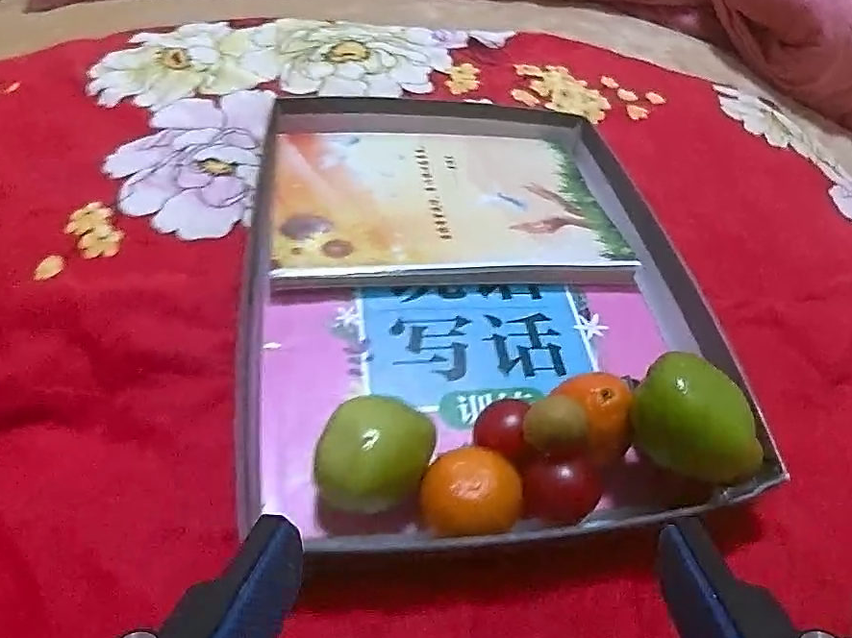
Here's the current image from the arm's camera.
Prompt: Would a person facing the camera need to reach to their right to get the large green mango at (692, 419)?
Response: No.

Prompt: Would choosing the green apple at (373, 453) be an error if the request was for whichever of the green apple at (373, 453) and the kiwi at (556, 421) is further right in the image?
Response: Yes.

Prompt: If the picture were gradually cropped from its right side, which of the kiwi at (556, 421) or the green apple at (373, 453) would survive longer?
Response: The green apple.

